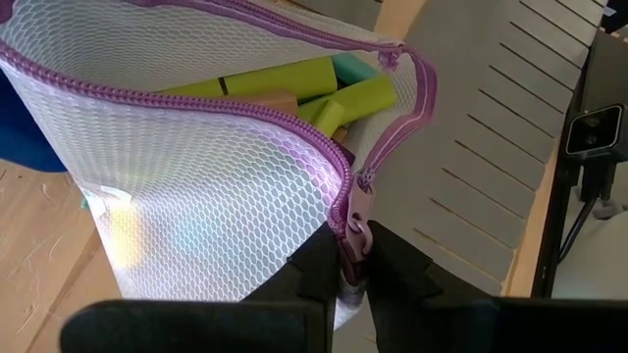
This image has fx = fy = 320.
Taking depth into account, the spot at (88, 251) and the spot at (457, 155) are 317 millimetres apart.
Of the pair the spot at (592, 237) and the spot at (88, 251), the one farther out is the spot at (592, 237).
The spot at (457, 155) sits 301 millimetres from the camera.
